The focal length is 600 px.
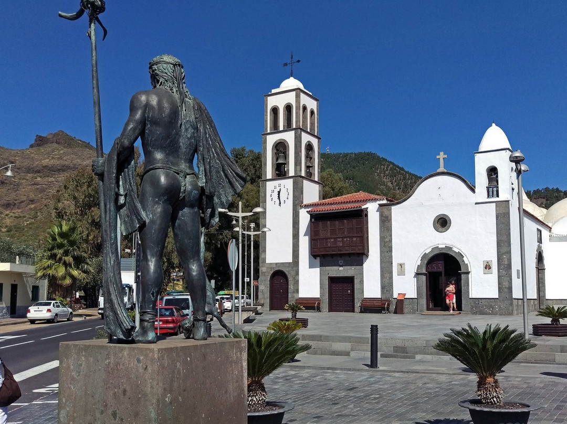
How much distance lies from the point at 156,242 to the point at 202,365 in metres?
1.07

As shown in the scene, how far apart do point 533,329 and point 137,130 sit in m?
16.1

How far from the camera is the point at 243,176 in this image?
18.6ft

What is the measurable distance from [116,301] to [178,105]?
1.71m

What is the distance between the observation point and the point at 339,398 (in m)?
9.34

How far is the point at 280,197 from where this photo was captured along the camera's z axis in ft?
128

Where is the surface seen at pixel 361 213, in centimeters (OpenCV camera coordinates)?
(457, 11, 3534)

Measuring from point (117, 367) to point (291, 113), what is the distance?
1453 inches

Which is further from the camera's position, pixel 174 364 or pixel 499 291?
pixel 499 291

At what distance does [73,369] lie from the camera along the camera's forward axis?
4523 millimetres

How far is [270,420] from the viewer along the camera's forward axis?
6133 millimetres

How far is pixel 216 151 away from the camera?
18.0 ft

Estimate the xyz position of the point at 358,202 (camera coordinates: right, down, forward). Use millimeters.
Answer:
(4487, -578, 35875)

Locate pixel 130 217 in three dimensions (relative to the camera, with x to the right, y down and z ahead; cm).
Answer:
(-124, 4, 488)

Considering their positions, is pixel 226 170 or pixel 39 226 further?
pixel 39 226

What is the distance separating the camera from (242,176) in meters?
5.65

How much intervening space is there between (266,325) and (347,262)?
39.6ft

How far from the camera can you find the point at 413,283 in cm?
3375

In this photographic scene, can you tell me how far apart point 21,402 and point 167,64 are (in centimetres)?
692

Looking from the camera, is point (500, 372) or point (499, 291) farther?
point (499, 291)

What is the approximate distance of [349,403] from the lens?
8.94 m

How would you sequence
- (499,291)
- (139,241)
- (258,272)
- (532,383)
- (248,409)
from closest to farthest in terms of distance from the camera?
(139,241) → (248,409) → (532,383) → (499,291) → (258,272)

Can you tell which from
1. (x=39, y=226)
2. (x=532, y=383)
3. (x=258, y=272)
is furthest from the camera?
(x=39, y=226)
